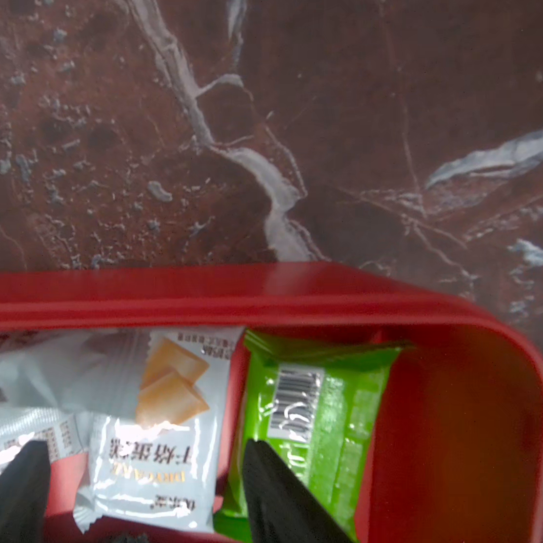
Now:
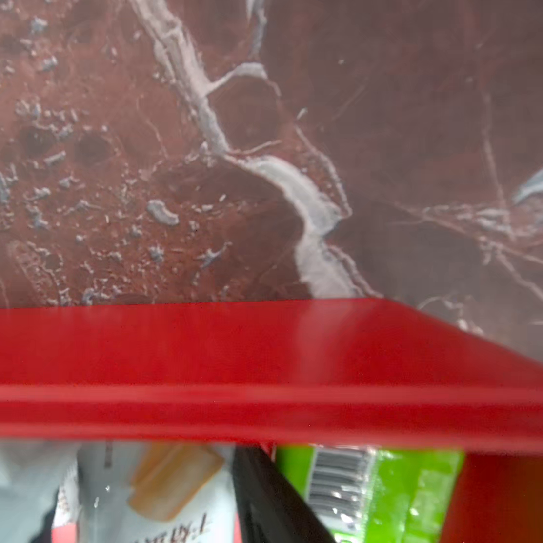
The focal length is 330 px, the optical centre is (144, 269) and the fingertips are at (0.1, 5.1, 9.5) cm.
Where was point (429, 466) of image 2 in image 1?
[362, 386]
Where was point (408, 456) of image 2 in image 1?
[347, 379]
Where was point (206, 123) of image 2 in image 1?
[195, 120]
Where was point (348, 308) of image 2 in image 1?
[305, 268]
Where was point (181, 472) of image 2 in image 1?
[169, 399]
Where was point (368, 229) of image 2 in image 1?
[319, 207]
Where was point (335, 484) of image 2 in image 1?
[293, 402]
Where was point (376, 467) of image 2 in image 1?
[323, 387]
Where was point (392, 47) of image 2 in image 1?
[336, 67]
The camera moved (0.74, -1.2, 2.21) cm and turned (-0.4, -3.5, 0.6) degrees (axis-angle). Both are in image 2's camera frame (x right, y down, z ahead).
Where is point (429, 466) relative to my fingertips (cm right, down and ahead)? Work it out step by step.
Match in image 1: (362, 386)
Lens distortion: small
Without the rotation = (362, 386) rotated by (0.4, 3.5, -0.6) degrees = (393, 386)
Parallax in y = 386 - 466 = -80 px
Pixels from centre = 386 - 269 = 117 px
Depth = (focal length × move down - pixels from centre × move ahead) / parallax = (330 × (-1.2) - 117 × 2.21) / (-80) = (-396 - 258.57) / (-80) = -654.57 / (-80) = 8.2 cm
Right of the camera ≈ 7.1 cm
Down from the camera ≈ 4.6 cm
Offset = (right, down, depth) - fingertips = (7.1, 4.6, 8.2) - (0.1, 5.1, 9.5) = (7.0, -0.5, -1.3) cm
Would closing now pinch that exact spot? no
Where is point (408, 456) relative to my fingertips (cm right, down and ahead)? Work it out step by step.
Match in image 1: (347, 379)
Lens distortion: small
Without the rotation = (347, 379) rotated by (0.4, 3.5, -0.6) degrees = (377, 379)
Parallax in y = 379 - 456 = -77 px
Pixels from centre = 379 - 269 = 110 px
Depth = (focal length × move down - pixels from centre × move ahead) / parallax = (330 × (-1.2) - 110 × 2.21) / (-77) = (-396 - 243.1) / (-77) = -639.1 / (-77) = 8.3 cm
Right of the camera ≈ 6.7 cm
Down from the camera ≈ 4.4 cm
Offset = (right, down, depth) - fingertips = (6.7, 4.4, 8.3) - (0.1, 5.1, 9.5) = (6.6, -0.7, -1.2) cm
Would closing now pinch that exact spot? no
